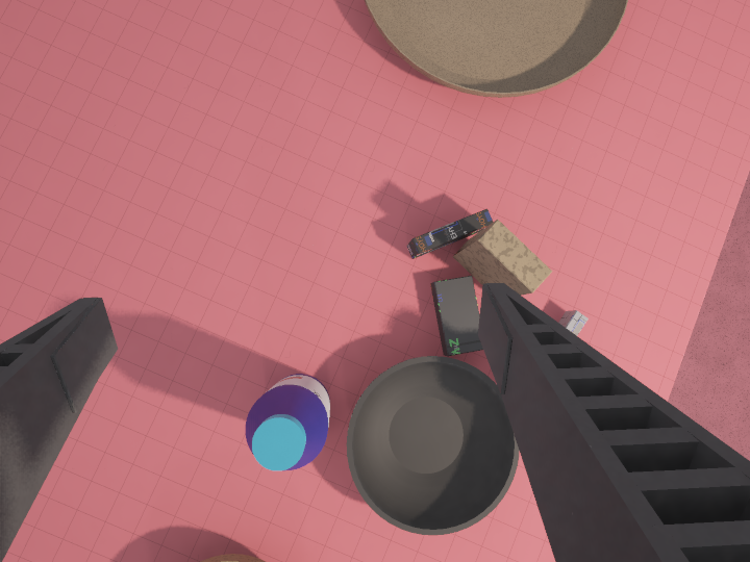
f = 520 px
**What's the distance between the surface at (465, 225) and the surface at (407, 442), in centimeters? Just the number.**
19.6

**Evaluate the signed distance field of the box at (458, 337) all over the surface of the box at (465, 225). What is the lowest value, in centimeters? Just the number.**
2.7

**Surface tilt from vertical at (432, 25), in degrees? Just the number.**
90

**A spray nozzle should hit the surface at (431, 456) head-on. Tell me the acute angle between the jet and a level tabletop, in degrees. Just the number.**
90

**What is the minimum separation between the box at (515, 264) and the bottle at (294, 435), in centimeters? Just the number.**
16.4

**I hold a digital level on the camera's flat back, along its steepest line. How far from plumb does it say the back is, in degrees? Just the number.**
83

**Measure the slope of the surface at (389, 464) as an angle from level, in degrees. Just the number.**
25

